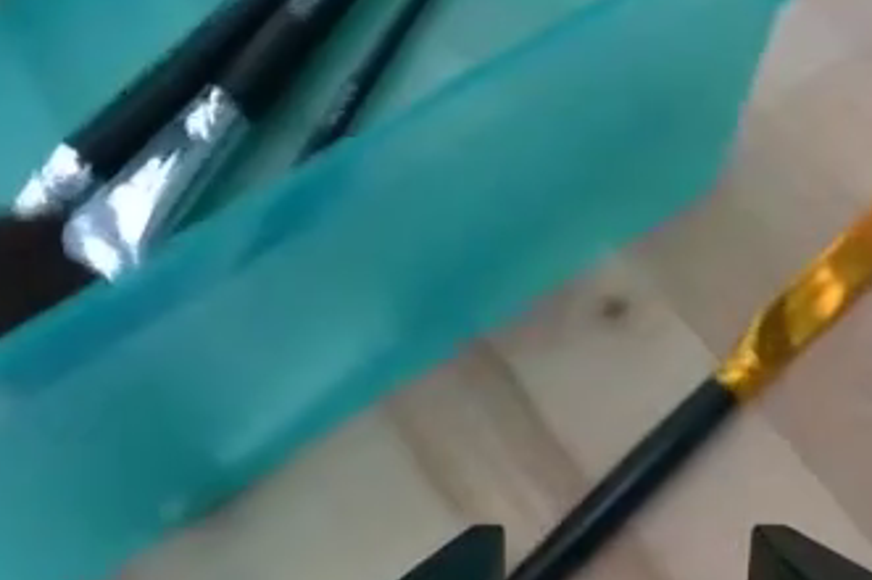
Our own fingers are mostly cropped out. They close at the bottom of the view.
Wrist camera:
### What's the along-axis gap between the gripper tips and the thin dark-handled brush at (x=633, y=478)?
Something like 0.041 meters.

